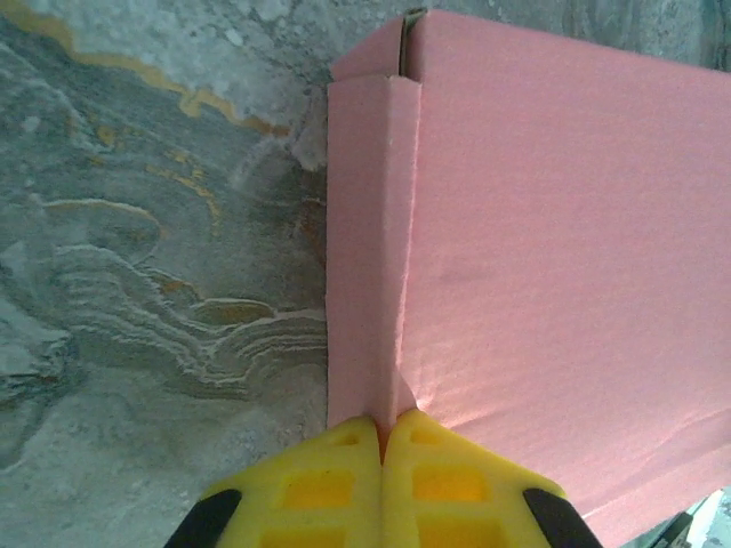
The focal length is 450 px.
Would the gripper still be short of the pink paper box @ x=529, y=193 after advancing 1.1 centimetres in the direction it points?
Yes.
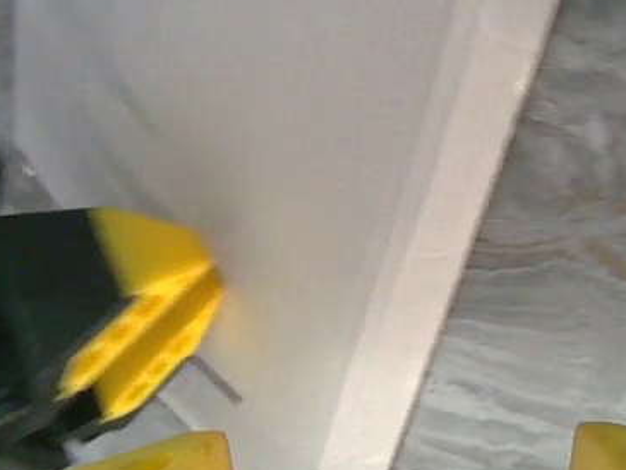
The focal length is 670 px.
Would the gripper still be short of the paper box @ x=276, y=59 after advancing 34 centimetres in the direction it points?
No.
